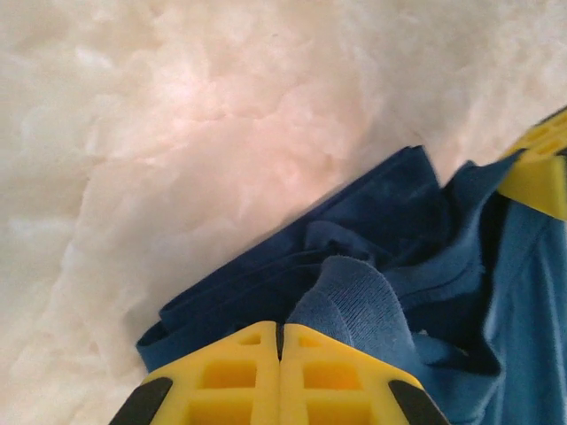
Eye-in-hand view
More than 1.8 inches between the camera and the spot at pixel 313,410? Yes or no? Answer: Yes
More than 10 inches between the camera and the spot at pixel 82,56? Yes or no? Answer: No
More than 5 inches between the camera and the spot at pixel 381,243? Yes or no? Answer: Yes
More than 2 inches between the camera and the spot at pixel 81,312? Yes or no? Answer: Yes
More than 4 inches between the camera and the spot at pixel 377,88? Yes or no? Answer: Yes
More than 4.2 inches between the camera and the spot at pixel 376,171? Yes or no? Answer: Yes
